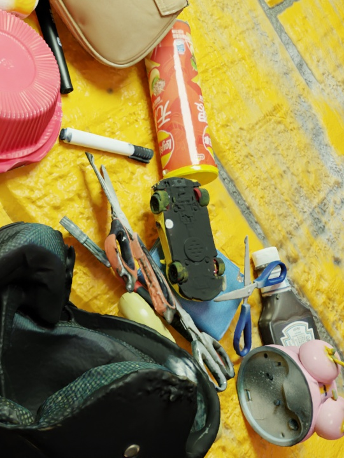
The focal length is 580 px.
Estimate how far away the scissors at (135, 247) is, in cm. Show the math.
Edges: (85, 154), (172, 319)
Actual size parallel to the image plane ≈ 20.0 cm
Apparent size = √((172 − 85)² + (319 − 154)²) = 187 px
Depth = focal length × actual size ÷ apparent size = 580 × 20.0 ÷ 187 = 62.0 cm
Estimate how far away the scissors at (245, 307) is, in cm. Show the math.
Edges: (278, 258), (233, 348)
Actual size parallel to the image plane ≈ 12.4 cm
Apparent size = √((278 − 233)² + (348 − 258)²) = 101 px
Depth = focal length × actual size ÷ apparent size = 580 × 12.4 ÷ 101 = 71.2 cm
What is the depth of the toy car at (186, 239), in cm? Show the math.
Edges: (174, 176), (201, 301)
Actual size parallel to the image plane ≈ 15.0 cm
Apparent size = √((201 − 174)² + (301 − 176)²) = 128 px
Depth = focal length × actual size ÷ apparent size = 580 × 15.0 ÷ 128 = 68.0 cm
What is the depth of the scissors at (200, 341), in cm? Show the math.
Edges: (146, 255), (233, 372)
Actual size parallel to the image plane ≈ 16.4 cm
Apparent size = √((233 − 146)² + (372 − 255)²) = 146 px
Depth = focal length × actual size ÷ apparent size = 580 × 16.4 ÷ 146 = 65.2 cm
